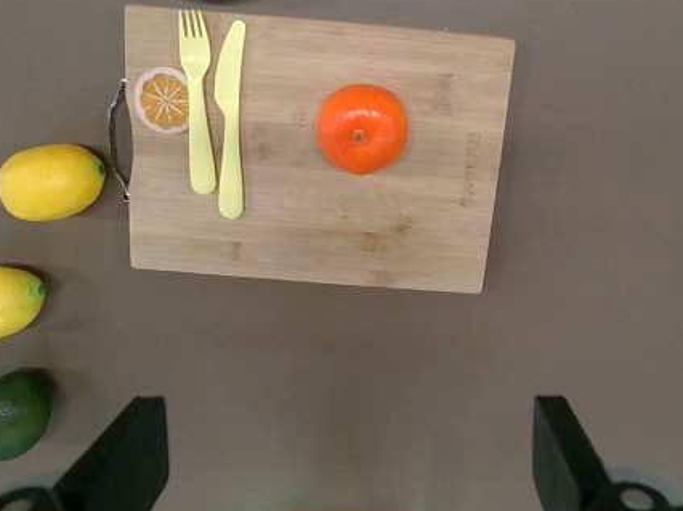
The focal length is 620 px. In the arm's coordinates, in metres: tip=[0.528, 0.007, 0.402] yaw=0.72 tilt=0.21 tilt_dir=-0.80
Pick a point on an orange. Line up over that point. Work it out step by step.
Orange: at (363, 119)
Going straight down, the gripper lands at: (373, 128)
Error right in the picture ≈ -0.008 m
Error up in the picture ≈ 0.007 m
Picture right, in the arm's axes = (cos(yaw), sin(yaw)) = (cos(0.72), sin(0.72)) = (0.752, 0.659)
Picture up, in the arm's axes = (-sin(yaw), cos(yaw)) = (-0.659, 0.752)
Move = error right × picture right + error up × picture up = -0.008 × (0.752, 0.659) + 0.007 × (-0.659, 0.752) = (-0.011, 0.000) m
New position = tip + move = (0.528, 0.007) + (-0.011, 0.000) = (0.517, 0.007) m
Length of the move = √((-0.011)² + 0.000²) = 0.011 m
Lined up before the move (within 0.02 m)? 0.011 < 0.02, so yes
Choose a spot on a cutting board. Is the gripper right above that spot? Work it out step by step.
Cutting board: at (406, 225)
Going straight down, the gripper lands at: (373, 128)
Error right in the picture ≈ 0.026 m
Error up in the picture ≈ -0.104 m
Picture right, in the arm's axes = (cos(yaw), sin(yaw)) = (cos(0.72), sin(0.72)) = (0.752, 0.659)
Picture up, in the arm's axes = (-sin(yaw), cos(yaw)) = (-0.659, 0.752)
Move = error right × picture right + error up × picture up = 0.026 × (0.752, 0.659) + (-0.104) × (-0.659, 0.752) = (0.088, -0.061) m
New position = tip + move = (0.528, 0.007) + (0.088, -0.061) = (0.616, -0.054) m
Length of the move = √(0.088² + (-0.061)²) = 0.107 m
Lined up (within 0.02 m)? 0.107 ≥ 0.02, so no
